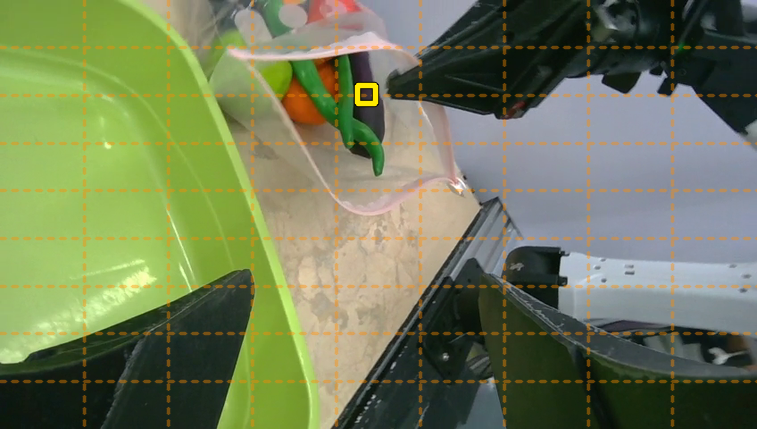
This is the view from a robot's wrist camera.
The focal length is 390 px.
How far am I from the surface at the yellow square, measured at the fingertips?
28.6 cm.
